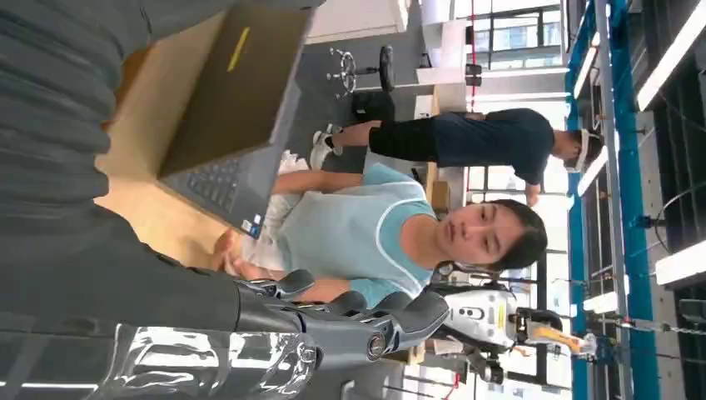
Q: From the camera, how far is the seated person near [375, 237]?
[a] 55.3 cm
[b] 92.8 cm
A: b
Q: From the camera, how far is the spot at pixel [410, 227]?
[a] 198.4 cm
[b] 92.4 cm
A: b
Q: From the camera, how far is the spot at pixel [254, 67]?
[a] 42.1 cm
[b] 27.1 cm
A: a
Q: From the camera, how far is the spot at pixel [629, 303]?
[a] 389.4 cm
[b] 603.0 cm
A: a
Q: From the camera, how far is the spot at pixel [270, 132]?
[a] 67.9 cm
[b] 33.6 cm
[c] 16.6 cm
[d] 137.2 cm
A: b
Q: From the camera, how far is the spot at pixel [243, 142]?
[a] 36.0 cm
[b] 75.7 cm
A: a
